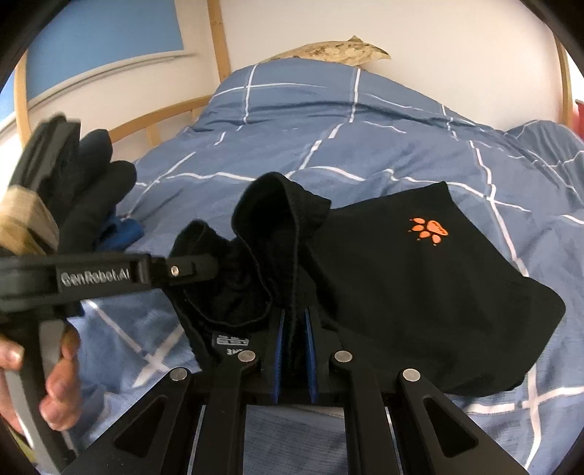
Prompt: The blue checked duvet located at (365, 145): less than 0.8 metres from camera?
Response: yes

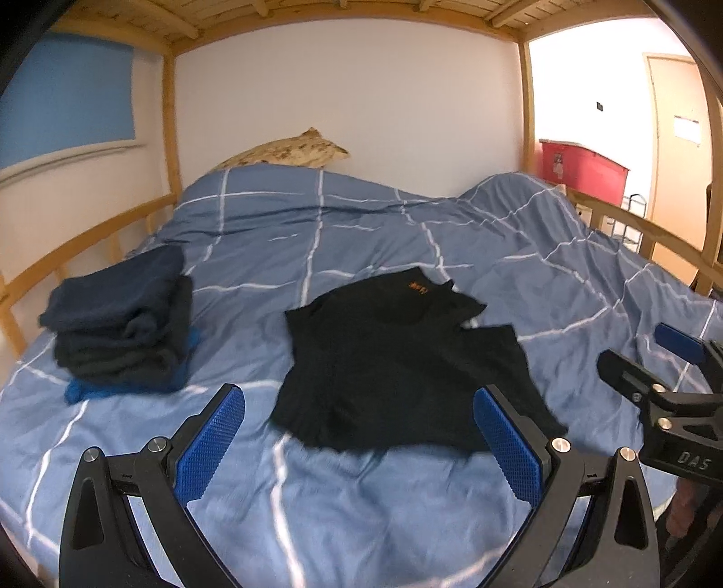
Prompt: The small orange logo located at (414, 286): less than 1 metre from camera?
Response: yes

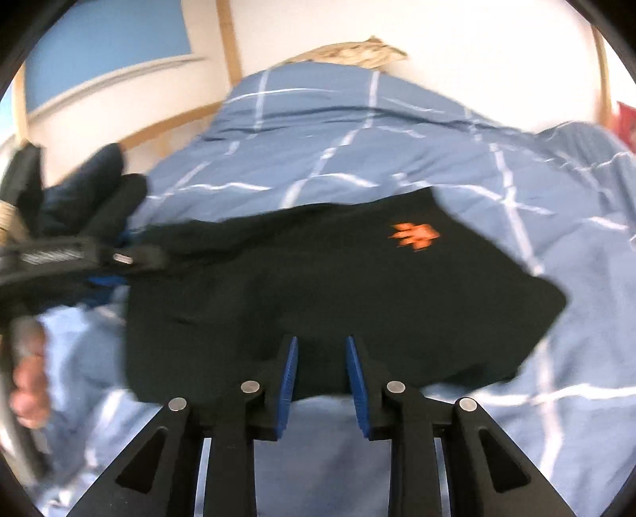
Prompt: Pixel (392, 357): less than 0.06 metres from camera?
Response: no

